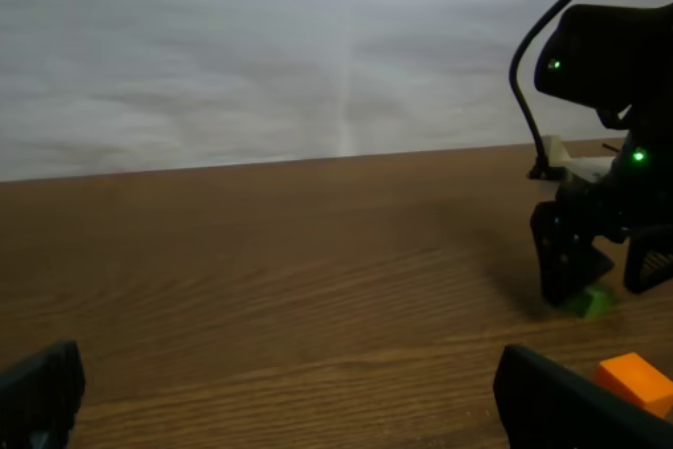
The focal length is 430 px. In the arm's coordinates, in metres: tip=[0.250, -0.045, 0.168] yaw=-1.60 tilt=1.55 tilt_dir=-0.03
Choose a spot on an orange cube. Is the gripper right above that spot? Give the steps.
Orange cube: pixel (627, 376)
Where the gripper would land: below the image
Gap right in the image: about 0.179 m
Gap up in the image: about 0.102 m
Image right, in the arm's axes = (cos(yaw), sin(yaw)) = (cos(-1.60), sin(-1.60)) = (-0.029, -1.000)
Image up, in the arm's axes = (-sin(yaw), cos(yaw)) = (1.000, -0.029)
Move = gap right * image right + gap up * image up = 0.179 * (-0.029, -1.000) + 0.102 * (1.000, -0.029) = (0.097, -0.182) m
Goal = tip + move = (0.250, -0.045) + (0.097, -0.182) = (0.347, -0.227) m
Distance to move = sqrt(0.097^2 + (-0.182)^2) = 0.206 m
Lined up (within 0.02 m)? 0.206 >= 0.02, so no
